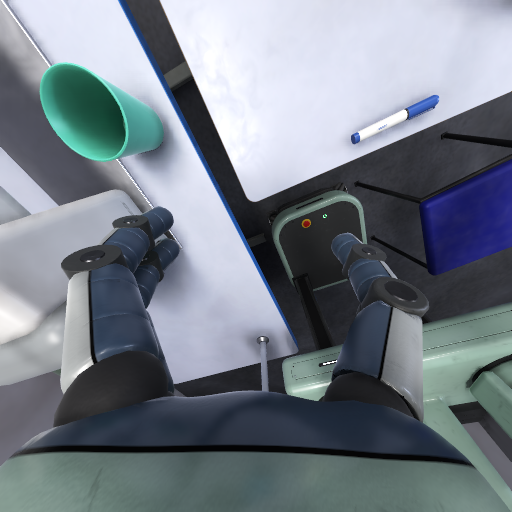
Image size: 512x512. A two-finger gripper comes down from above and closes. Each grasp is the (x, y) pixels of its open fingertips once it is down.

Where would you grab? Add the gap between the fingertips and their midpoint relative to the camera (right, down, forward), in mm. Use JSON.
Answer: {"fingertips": [[389, 107], [390, 132]], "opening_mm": 39, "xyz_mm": [237, -239, 323]}

